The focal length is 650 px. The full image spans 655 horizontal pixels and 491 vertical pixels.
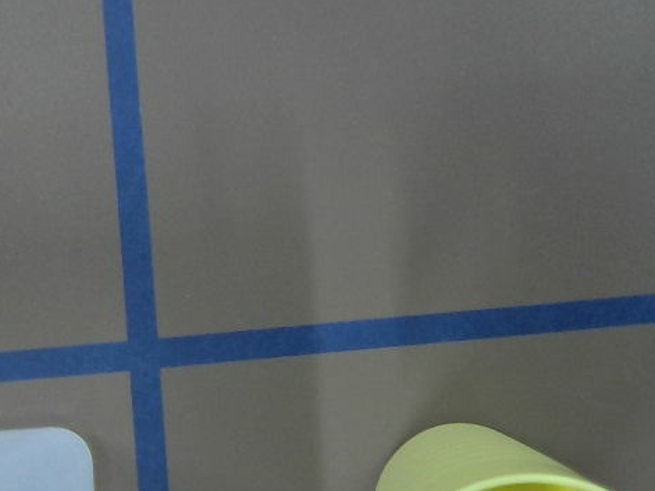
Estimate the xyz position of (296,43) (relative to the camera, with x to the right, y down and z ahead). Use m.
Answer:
(-0.010, -0.069, 0.219)

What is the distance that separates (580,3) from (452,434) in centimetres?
15.1

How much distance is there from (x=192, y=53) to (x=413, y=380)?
0.438 feet

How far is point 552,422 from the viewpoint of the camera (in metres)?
0.218

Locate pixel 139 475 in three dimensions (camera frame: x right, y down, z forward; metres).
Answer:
(-0.062, 0.076, 0.220)

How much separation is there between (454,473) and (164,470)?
10.0 centimetres

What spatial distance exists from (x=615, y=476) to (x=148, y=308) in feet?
0.549

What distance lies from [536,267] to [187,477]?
5.38 inches

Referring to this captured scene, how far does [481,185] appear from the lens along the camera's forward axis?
218mm

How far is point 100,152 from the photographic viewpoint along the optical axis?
22.0 centimetres

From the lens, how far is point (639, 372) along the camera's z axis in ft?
0.713

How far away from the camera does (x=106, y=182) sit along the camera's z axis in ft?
0.721

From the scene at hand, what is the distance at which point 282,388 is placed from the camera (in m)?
0.219

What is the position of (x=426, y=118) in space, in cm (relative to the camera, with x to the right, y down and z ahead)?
(3.4, -4.3, 21.8)

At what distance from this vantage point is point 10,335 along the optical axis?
0.220 metres

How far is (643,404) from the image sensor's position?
217 millimetres

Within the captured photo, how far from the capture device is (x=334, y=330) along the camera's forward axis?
0.718 ft

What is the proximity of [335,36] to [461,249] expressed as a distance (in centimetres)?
8.4
